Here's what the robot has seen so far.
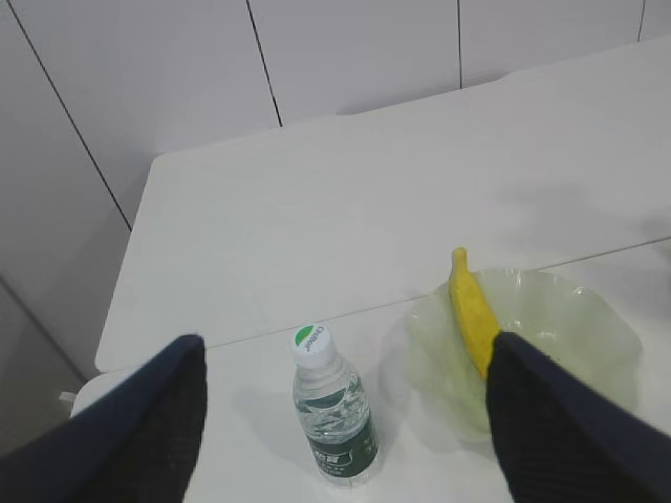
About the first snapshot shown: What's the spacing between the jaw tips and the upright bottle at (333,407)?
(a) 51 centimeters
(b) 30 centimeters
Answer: b
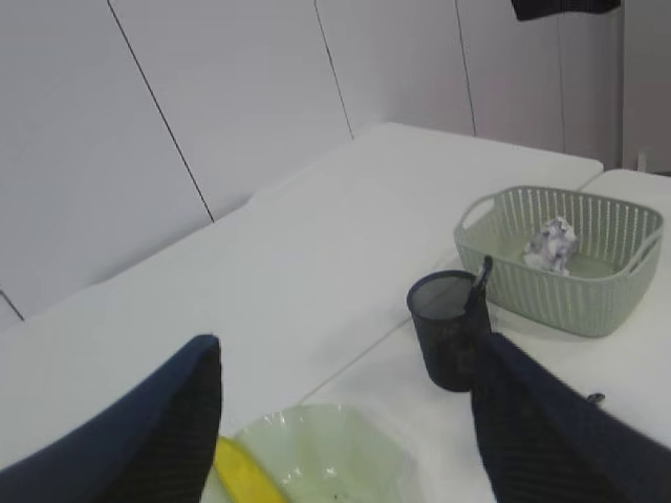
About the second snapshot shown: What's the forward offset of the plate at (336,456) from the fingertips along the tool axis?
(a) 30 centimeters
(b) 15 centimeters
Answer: a
